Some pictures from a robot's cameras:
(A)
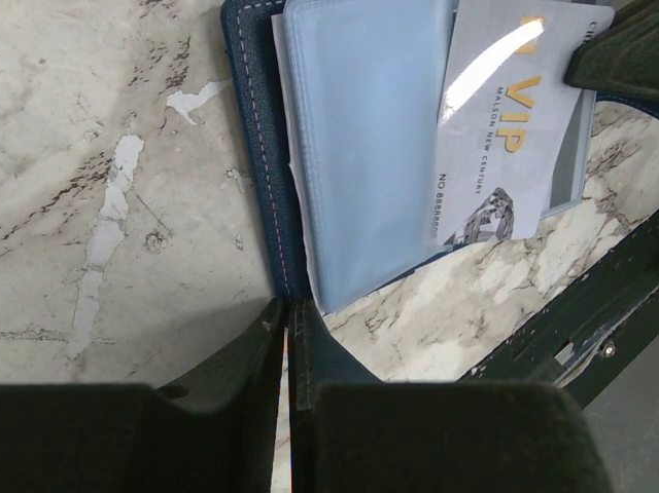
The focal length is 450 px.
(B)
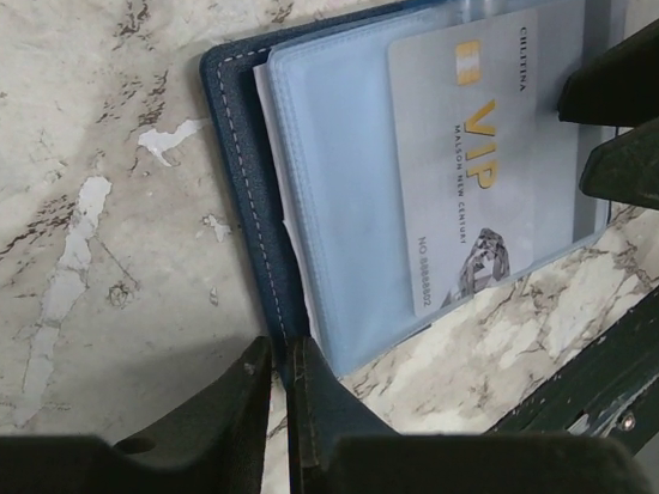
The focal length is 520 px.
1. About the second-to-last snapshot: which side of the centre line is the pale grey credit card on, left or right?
right
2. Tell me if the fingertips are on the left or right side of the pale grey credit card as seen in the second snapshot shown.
left
